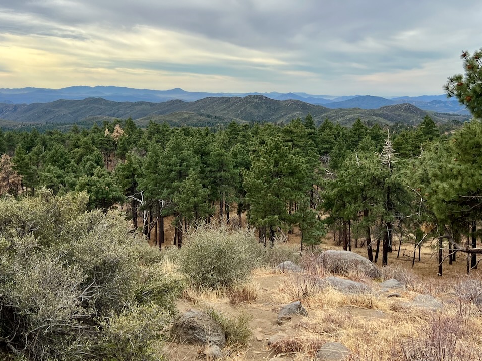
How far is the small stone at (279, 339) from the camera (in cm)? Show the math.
Edge pixels: (267, 344), (287, 334)
Physical size ≈ 33.1 cm
Size in the image = √((287 − 267)² + (344 − 334)²) = 22 px
Focal length ≈ 360 px
Distance from the camera = focal length × physical size ÷ size in the image = 360 × 33.1 ÷ 22 = 541.6 cm
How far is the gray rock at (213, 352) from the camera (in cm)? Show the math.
Edge pixels: (203, 353), (224, 353)
Physical size ≈ 28.7 cm
Size in the image = 224 − 203 = 21 px
Distance from the camera = focal length × physical size ÷ size in the image = 360 × 28.7 ÷ 21 = 492.0 cm
